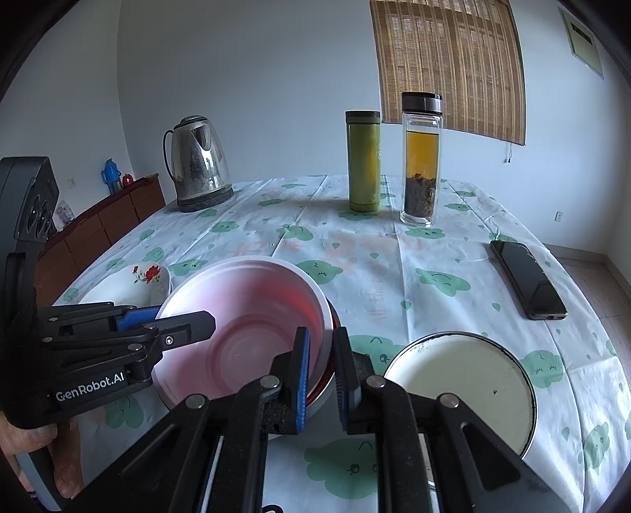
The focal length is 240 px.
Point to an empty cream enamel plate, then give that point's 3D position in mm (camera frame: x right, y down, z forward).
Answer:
(462,391), at (104, 87, 137)

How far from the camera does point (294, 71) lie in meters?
1.26

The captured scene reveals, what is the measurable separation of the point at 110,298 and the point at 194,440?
31.7 centimetres

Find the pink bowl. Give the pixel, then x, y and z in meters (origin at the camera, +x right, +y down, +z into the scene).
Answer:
[245, 328], at (-0.057, 0.044, 0.179)

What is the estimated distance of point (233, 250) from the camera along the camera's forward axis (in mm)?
349

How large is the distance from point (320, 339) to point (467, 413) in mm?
84

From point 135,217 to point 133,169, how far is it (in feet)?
2.41

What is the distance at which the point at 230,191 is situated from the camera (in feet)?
1.96

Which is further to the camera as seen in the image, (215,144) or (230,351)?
(215,144)

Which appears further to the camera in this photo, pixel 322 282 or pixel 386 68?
pixel 386 68

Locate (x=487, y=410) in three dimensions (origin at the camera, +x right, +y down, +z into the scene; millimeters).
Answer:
(121, 99, 119)

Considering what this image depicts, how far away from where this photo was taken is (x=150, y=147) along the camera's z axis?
1.76 metres

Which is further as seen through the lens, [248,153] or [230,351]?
[248,153]

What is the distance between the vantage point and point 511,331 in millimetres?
182

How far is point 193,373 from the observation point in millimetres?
141

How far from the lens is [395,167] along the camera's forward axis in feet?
5.15

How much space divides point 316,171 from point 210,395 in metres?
1.77

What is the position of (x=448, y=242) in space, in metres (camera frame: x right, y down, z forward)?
(0.194, -0.043, 0.320)

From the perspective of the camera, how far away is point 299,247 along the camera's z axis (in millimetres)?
337
